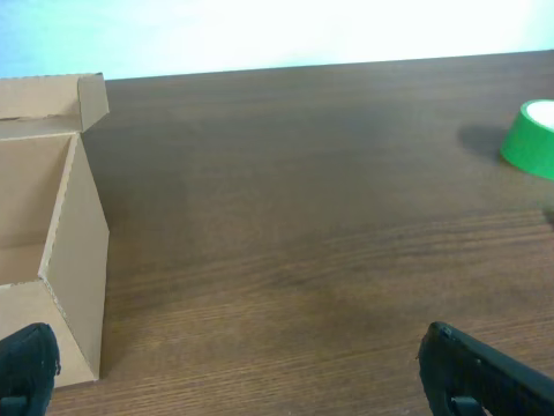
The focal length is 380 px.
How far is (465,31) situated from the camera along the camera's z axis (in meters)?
0.671

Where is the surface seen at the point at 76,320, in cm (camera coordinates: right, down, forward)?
(-11.0, 6.2, 19.6)

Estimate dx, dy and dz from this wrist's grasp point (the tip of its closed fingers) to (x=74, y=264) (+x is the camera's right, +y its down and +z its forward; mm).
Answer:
(-106, -2, 109)

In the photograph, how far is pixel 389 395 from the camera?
0.777 ft

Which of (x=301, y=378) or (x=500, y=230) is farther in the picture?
(x=500, y=230)

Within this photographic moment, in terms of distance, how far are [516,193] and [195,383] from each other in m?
0.362

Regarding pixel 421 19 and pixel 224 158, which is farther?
pixel 421 19

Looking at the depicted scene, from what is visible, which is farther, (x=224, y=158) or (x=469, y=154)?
(x=469, y=154)

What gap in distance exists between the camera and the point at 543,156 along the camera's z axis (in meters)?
0.415

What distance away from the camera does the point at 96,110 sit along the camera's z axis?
33.6 centimetres

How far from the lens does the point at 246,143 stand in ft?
1.437

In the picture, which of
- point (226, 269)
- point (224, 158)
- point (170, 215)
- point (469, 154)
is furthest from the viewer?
point (469, 154)

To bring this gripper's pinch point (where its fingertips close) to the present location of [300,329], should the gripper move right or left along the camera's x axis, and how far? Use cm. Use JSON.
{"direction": "right", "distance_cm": 2.6}

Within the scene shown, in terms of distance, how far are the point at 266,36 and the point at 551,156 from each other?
0.403 meters

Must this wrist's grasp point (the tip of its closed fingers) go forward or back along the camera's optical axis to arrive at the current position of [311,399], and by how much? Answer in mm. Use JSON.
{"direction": "forward", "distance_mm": 136}

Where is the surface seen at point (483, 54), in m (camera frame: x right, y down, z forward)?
(0.372, -0.278, 0.711)

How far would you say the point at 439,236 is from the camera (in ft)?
1.137

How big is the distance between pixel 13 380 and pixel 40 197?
0.240 metres

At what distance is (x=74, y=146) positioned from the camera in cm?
24.0

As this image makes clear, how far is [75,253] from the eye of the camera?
0.208 metres

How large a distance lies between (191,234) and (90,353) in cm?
13.2

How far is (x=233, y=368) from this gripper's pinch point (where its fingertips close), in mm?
161

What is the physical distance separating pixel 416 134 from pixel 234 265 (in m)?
0.302

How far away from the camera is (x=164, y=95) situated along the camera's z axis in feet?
1.711

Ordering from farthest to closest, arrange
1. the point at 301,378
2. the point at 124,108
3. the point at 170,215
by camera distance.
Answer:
the point at 124,108 → the point at 170,215 → the point at 301,378

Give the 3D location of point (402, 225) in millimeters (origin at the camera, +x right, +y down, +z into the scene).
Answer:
(113, 16, 353)

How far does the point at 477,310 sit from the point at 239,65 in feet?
1.573
